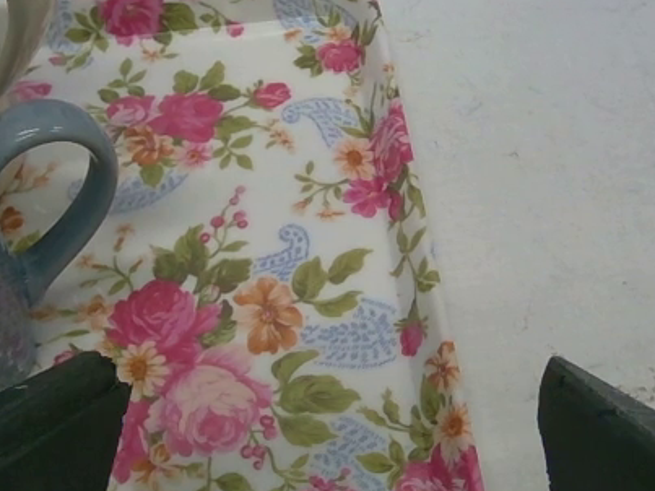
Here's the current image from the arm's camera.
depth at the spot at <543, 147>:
0.244 metres
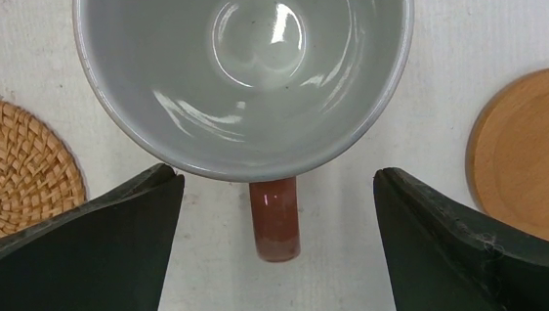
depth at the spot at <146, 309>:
0.119 metres
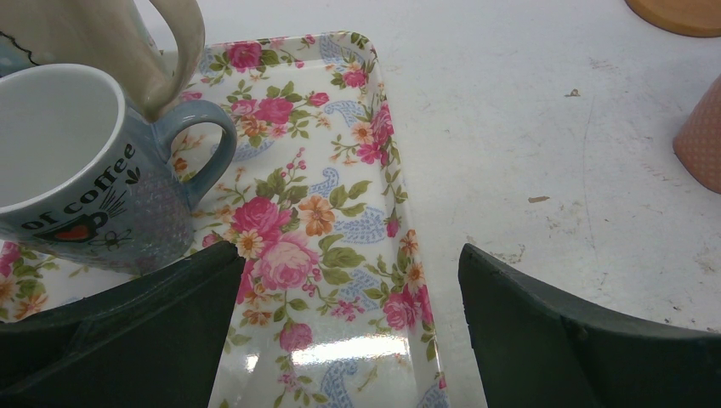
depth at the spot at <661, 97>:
0.247 metres
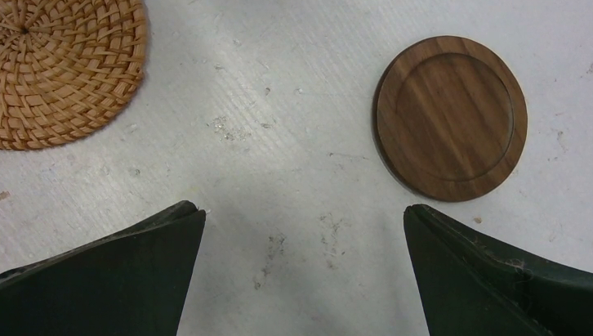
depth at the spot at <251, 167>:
0.177 metres
